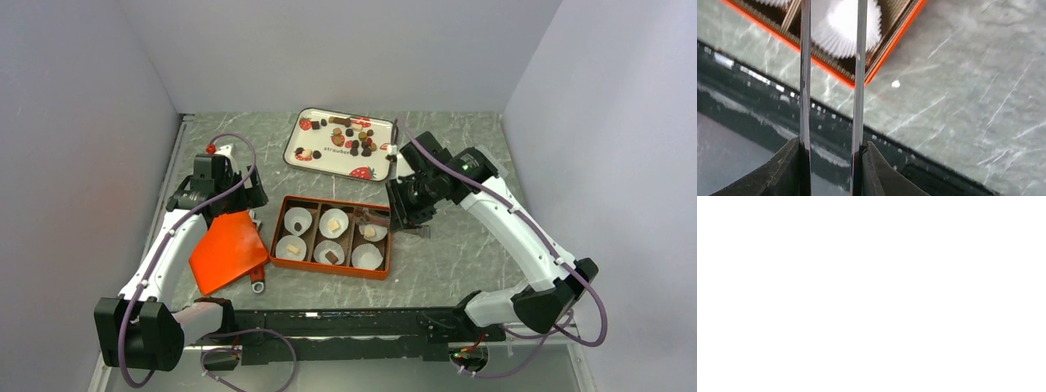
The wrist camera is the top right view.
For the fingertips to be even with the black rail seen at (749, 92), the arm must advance 22.2 centimetres.
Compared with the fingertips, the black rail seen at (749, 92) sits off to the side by 13.1 centimetres left.
